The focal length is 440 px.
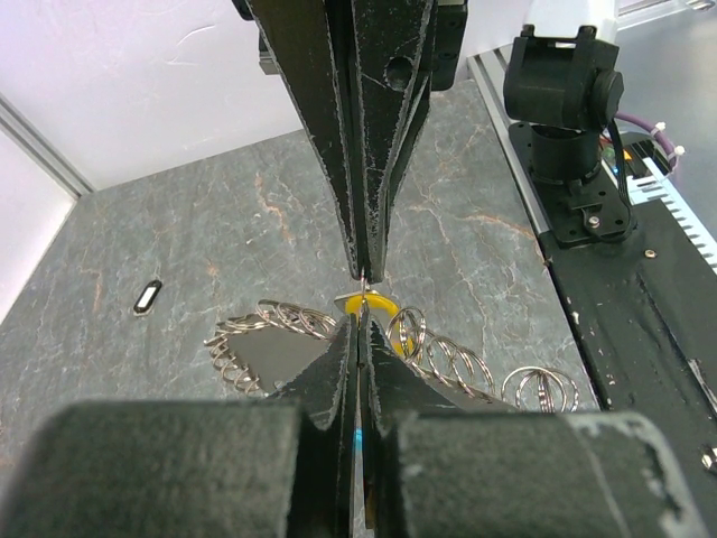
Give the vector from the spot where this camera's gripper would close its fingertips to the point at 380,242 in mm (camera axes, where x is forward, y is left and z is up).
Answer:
(10, -7, 29)

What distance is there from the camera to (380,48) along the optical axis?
0.382 ft

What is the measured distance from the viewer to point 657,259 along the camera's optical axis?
1.198ft

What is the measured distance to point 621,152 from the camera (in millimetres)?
394

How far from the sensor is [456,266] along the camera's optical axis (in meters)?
0.430

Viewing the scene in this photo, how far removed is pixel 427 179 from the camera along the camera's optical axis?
20.57 inches

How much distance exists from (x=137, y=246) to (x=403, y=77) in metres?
0.599

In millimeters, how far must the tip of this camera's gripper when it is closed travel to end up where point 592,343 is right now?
265

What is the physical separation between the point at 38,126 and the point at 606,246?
2.823 feet

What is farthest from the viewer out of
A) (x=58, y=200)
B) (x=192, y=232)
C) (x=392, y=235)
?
(x=58, y=200)

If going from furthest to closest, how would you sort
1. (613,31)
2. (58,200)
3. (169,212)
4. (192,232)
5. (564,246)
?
(58,200) → (169,212) → (192,232) → (564,246) → (613,31)

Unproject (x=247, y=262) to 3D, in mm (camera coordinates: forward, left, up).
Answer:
(525, 141, 9)

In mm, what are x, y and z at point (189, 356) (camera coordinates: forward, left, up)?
(458, 183, -90)

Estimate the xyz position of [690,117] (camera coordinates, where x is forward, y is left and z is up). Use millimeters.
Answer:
(458, -344, 162)

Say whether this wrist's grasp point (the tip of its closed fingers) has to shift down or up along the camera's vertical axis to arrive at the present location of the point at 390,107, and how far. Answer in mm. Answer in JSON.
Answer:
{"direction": "up", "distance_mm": 66}

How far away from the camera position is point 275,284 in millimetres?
488

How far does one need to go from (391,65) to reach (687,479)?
306 millimetres

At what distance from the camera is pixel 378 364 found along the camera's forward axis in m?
0.102

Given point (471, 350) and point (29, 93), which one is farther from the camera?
point (29, 93)

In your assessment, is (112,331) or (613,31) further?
(112,331)

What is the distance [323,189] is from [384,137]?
0.445m

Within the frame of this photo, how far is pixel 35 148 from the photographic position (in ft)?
2.411

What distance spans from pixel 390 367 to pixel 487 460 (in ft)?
0.229

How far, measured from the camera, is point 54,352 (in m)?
0.528

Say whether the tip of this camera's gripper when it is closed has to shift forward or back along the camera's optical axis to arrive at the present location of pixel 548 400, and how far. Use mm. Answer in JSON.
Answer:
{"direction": "forward", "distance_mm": 169}

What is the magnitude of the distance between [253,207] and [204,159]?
0.656 feet

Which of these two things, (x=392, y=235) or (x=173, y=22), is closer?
(x=392, y=235)
